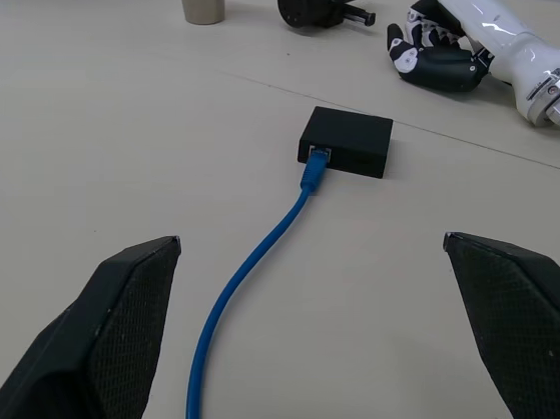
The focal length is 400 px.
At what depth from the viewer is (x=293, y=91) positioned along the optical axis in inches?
13.24

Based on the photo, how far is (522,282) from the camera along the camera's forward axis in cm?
7.2

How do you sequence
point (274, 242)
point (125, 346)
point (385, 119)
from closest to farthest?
point (125, 346), point (274, 242), point (385, 119)

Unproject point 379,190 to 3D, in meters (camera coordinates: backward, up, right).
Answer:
(-0.247, 0.012, 0.062)

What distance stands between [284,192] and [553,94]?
0.20 meters

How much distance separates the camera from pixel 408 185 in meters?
0.25

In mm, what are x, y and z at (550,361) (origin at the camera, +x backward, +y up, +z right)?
(-64, -25, 44)

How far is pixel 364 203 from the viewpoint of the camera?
0.781ft

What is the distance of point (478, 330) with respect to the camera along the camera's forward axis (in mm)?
87

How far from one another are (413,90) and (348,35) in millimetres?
125

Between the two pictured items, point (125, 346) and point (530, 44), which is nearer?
point (125, 346)

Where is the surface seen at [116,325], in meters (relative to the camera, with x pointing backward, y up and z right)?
(-0.063, -0.019, -0.026)

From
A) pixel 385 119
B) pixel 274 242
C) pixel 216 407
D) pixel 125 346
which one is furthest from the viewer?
pixel 385 119

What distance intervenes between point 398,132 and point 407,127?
11 mm

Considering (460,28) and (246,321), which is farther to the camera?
(460,28)

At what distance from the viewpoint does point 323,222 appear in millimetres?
225

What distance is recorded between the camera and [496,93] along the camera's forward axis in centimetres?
34.6

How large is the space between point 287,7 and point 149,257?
0.40 meters

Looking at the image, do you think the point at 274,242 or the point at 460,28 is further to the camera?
the point at 460,28

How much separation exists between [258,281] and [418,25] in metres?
0.29

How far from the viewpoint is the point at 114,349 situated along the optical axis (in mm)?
62

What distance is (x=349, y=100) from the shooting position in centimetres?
32.8

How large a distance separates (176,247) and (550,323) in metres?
0.08
